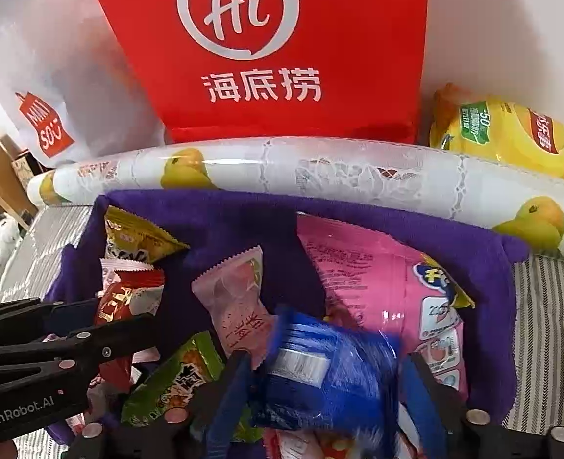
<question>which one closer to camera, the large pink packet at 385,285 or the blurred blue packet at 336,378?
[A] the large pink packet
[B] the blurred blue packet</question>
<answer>B</answer>
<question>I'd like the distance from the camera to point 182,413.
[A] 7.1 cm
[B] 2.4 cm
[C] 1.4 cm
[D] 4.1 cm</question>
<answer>A</answer>
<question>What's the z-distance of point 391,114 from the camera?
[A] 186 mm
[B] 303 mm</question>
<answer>A</answer>
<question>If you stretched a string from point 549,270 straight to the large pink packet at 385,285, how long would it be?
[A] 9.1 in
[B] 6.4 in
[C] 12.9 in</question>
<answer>B</answer>
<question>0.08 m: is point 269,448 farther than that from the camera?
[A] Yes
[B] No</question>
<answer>A</answer>
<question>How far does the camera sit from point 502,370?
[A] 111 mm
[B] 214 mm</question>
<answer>A</answer>
